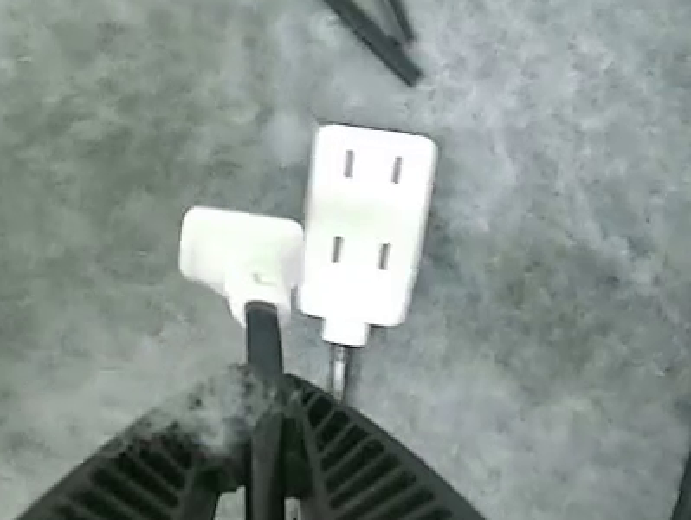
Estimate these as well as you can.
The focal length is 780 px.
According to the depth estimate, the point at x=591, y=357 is 22.5 cm from the camera.
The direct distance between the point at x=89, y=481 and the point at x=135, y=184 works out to 12.5 cm.
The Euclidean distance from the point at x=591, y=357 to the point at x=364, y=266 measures 7.5 cm.
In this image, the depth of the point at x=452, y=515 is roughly 9.0 cm.
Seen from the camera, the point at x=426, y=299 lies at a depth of 21.9 cm.
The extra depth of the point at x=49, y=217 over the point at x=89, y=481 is 11.2 cm.
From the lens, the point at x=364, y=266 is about 19.9 cm away.
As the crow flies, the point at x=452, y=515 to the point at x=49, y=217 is 15.5 cm.
